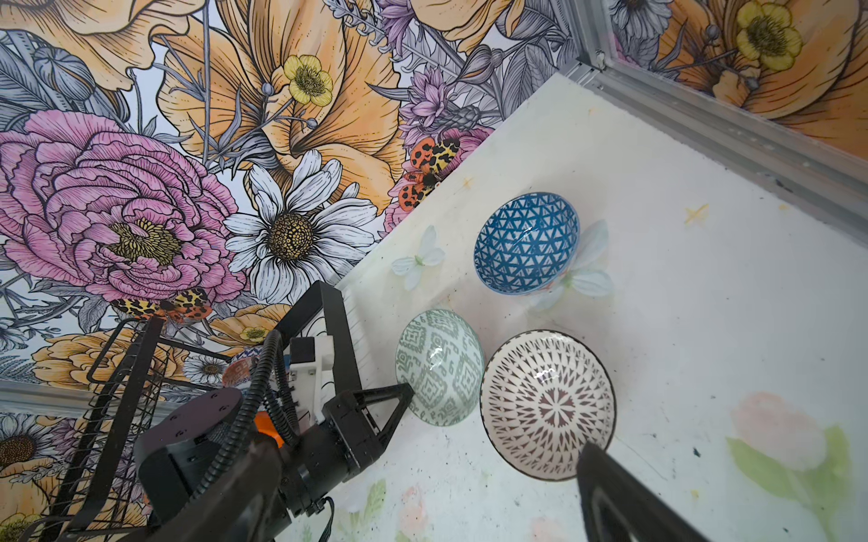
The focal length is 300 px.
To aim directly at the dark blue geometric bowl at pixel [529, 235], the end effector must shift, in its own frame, down.
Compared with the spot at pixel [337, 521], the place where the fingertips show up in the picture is higher.
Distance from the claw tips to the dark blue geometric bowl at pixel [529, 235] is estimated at 330 mm.
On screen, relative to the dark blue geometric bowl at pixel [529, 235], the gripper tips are lower.
